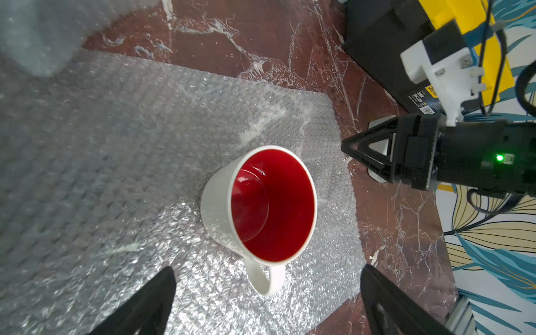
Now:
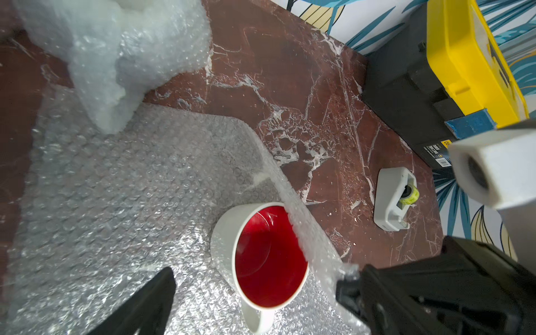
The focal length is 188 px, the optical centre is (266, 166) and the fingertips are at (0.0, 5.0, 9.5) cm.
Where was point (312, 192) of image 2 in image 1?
[305, 149]
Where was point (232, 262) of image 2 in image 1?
[230, 222]
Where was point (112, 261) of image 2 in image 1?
[79, 247]
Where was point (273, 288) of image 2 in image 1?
[281, 243]
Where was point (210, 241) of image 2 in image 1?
[201, 210]
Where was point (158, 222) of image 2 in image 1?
[132, 195]
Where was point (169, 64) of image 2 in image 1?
out of view
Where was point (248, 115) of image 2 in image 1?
[225, 66]
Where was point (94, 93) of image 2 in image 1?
out of view
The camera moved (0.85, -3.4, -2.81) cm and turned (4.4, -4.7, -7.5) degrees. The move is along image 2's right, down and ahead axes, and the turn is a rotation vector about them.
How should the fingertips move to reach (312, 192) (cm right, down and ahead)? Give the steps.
Match in image 1: (305, 149)
Lens distortion: small, but non-square pixels can throw off triangulation
Depth ≈ 31.0 cm
Right of the camera ≈ 7.5 cm
Down from the camera ≈ 4.0 cm
Offset = (right, down, depth) - fingertips = (7.5, 4.0, 31.0) - (0.0, 5.0, 9.5) = (7.5, -1.0, 21.5) cm
Between the fingers? no
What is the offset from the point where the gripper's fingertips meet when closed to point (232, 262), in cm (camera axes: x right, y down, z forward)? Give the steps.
Match in image 1: (230, 222)
Lens distortion: small, but non-square pixels can throw off triangulation
Depth ≈ 15.0 cm
Right of the camera ≈ -2.8 cm
Down from the camera ≈ 7.2 cm
Offset = (right, down, depth) - fingertips = (-2.8, 7.2, 15.0) - (0.0, 5.0, 9.5) = (-2.8, 2.2, 5.5) cm
Between the fingers? no
